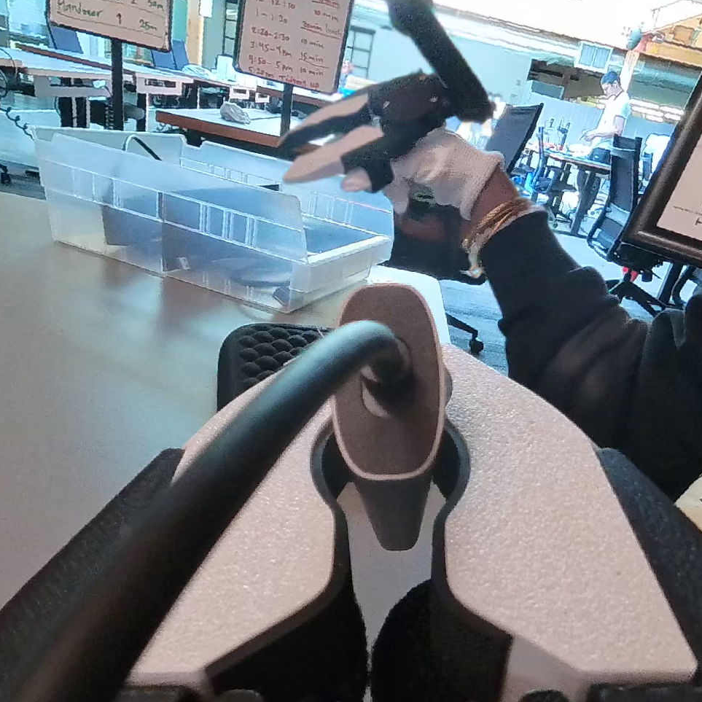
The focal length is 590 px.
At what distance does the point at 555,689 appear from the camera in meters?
0.058

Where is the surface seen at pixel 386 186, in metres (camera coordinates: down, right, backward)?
(-0.144, 0.035, -0.536)

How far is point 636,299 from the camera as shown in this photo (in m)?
3.522

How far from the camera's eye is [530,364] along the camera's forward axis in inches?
17.93

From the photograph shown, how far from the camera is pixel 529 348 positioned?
1.511ft

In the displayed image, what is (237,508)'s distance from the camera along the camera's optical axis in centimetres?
6.4

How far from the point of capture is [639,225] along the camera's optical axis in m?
0.582

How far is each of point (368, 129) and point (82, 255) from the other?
0.296 m

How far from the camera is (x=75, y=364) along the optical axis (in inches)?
14.85

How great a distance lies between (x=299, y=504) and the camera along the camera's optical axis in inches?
3.27

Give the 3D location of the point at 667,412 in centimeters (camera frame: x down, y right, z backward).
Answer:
(4.3, 21.4, -37.6)

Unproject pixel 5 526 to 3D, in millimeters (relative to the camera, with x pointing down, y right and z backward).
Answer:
(71, -135, -240)

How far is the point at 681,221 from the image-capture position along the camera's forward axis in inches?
22.13
